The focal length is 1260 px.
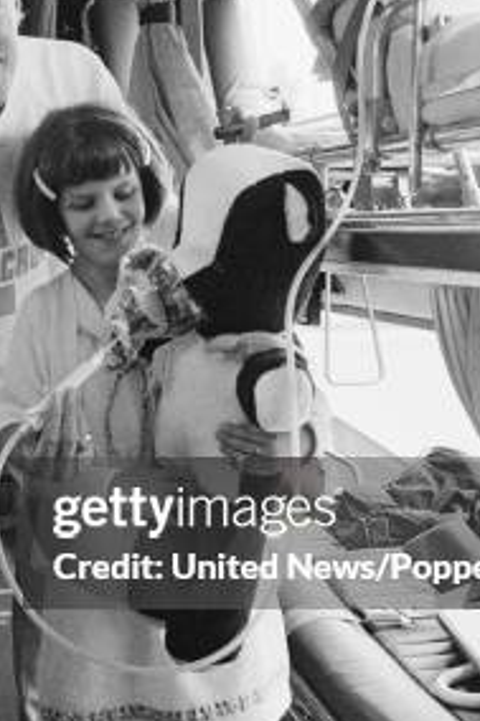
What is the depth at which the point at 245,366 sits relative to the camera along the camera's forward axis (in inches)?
67.7

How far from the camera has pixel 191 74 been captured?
2.81m

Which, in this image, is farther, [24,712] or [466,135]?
[24,712]

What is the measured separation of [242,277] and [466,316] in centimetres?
221

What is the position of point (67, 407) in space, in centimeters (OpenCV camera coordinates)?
(-26, 7, 190)

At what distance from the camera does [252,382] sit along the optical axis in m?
1.72

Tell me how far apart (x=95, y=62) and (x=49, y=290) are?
62 cm

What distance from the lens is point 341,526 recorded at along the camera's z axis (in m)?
3.55

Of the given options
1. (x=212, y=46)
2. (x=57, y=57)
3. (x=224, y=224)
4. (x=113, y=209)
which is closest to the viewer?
(x=224, y=224)

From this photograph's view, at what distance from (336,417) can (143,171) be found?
250 cm

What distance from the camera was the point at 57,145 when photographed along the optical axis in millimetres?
2015

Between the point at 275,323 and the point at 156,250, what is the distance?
8.1 inches

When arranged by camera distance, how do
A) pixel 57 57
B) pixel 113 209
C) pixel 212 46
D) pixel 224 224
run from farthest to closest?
1. pixel 212 46
2. pixel 57 57
3. pixel 113 209
4. pixel 224 224

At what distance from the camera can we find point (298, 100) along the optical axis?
4460 millimetres

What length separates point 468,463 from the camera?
13.4ft

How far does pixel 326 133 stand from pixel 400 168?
1145 mm

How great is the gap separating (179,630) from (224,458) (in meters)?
0.33

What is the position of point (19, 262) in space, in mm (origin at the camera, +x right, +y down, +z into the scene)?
(-435, -192, 2447)

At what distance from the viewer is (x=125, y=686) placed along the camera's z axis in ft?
7.16

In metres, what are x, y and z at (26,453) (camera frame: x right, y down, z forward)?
(-0.33, 0.14, 1.93)

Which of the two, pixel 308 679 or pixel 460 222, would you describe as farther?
pixel 308 679

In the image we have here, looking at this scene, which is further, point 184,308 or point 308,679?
point 308,679

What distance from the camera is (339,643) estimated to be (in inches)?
99.0
